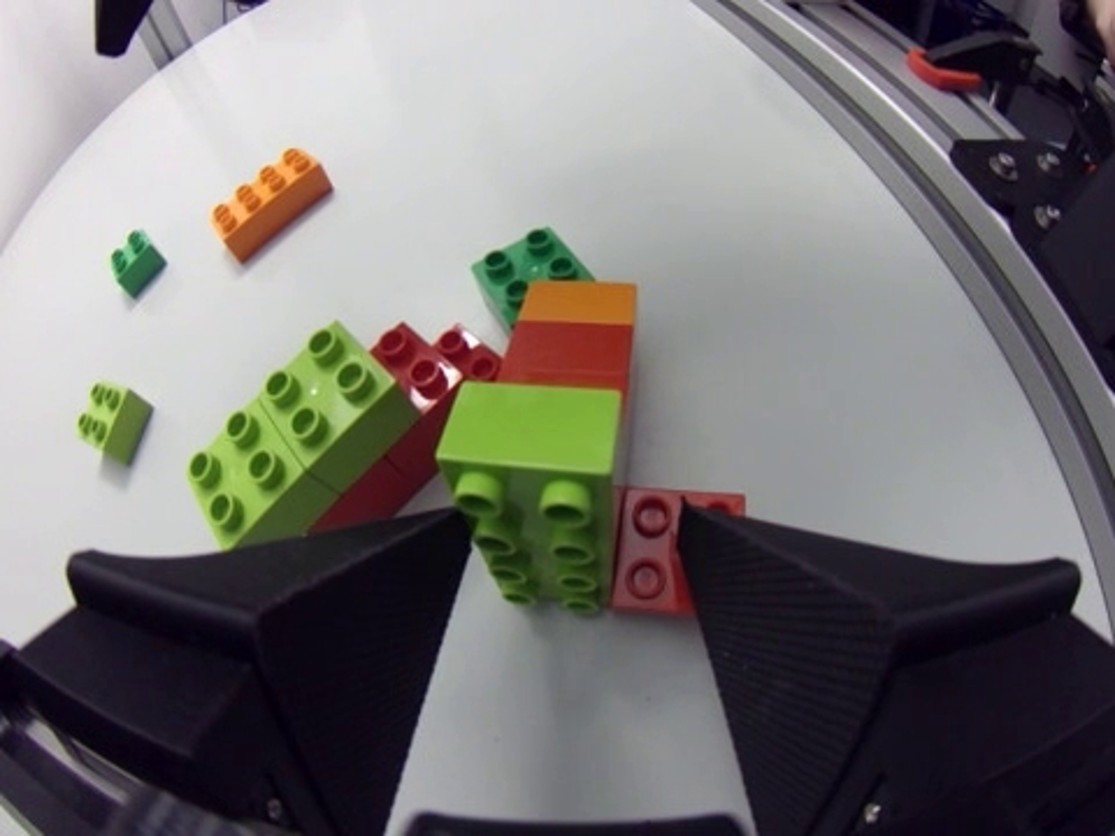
Question: If a horizontal line swept up the image from its bottom edge, which would it touch first, the orange block near x=265, y=205 or the light green brick near x=261, y=500?
Answer: The light green brick.

Question: Starting at the camera, which would the arm touch after the shorter straight move, the orange block near x=265, y=205 or the lime brick near x=530, y=442?
Answer: The lime brick.

Question: To move the orange block near x=265, y=205 away from the middle of the image, do I slide it left or right?
Answer: Left.

Question: Sweeping the orange block near x=265, y=205 farther from the lime brick near x=530, y=442: fingers go on which side of the orange block near x=265, y=205, right or left, in the camera view?
Answer: Right.

Question: A horizontal scan of the image sees the lime brick near x=530, y=442 before the light green brick near x=261, y=500. At which edge, left or right, does the scan finish?
Answer: Left.

Question: Suppose you list the objects from nearest to farthest relative to the camera. Is the lime brick near x=530, y=442 listed earlier than the orange block near x=265, y=205?
Answer: Yes.

